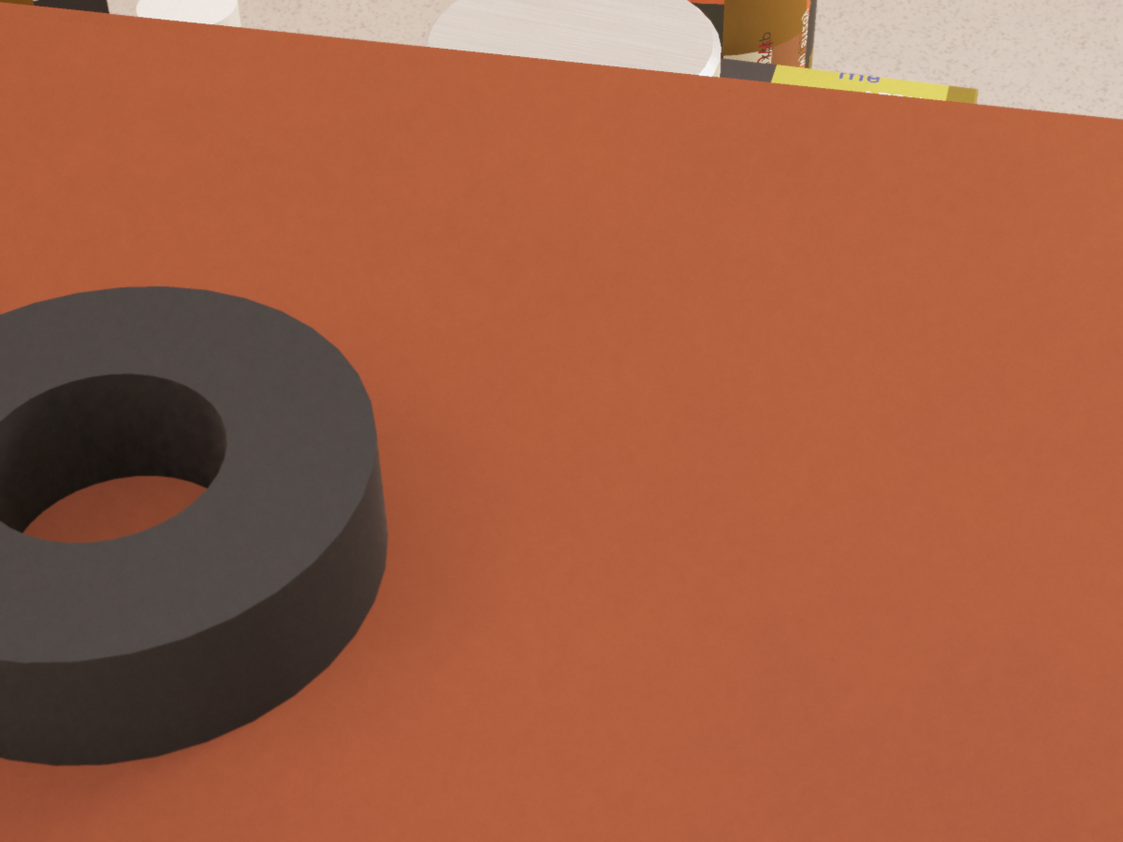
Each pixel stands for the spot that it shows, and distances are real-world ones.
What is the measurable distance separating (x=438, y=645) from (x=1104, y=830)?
0.085m

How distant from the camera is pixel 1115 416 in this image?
0.274m

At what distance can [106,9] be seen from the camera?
0.580 meters

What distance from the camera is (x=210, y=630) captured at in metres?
0.221

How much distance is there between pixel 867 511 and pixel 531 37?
252 millimetres

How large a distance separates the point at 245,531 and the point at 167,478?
1.55 inches

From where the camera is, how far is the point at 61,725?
0.739 ft

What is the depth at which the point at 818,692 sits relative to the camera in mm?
237

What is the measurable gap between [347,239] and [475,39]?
18.5 centimetres

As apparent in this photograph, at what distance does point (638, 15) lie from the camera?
1.606ft

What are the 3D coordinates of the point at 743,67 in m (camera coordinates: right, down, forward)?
(0.058, -0.112, 0.602)

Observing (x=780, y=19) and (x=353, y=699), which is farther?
(x=780, y=19)

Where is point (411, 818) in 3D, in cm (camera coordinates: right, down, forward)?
(-1.8, 4.7, 22.4)

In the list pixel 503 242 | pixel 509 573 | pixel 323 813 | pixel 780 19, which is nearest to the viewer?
pixel 323 813

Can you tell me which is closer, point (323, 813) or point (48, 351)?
point (323, 813)

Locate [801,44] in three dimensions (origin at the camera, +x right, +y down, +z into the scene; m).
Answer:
(0.079, -0.124, 0.625)

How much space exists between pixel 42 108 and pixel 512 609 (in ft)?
0.495

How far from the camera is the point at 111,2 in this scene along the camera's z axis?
6.843ft

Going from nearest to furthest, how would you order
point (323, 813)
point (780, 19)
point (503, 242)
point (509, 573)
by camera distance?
point (323, 813), point (509, 573), point (503, 242), point (780, 19)

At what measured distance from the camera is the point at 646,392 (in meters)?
0.280

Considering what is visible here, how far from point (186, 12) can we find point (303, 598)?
0.373 meters

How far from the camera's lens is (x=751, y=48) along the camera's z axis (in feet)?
2.006

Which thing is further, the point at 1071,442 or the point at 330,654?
the point at 1071,442
